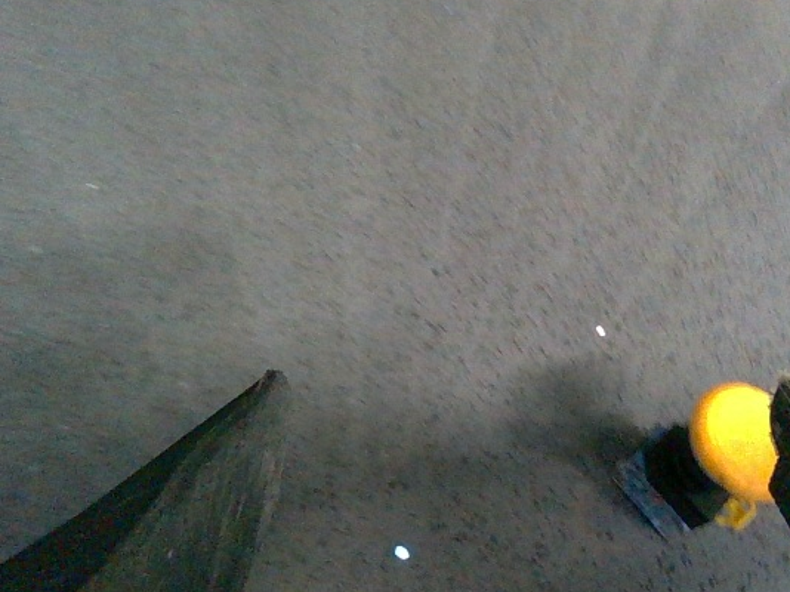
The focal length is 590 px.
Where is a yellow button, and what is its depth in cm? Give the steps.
Location: (731, 435)
Edges: (733, 382), (733, 495)
Apparent size = 495 − 382 = 113 px
True size ≈ 3.6 cm
Distance = focal length × true size / apparent size = 590 × 3.6 / 113 = 18.8 cm
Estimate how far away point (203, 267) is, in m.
0.277
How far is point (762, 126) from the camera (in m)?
0.416
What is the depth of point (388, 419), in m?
0.247
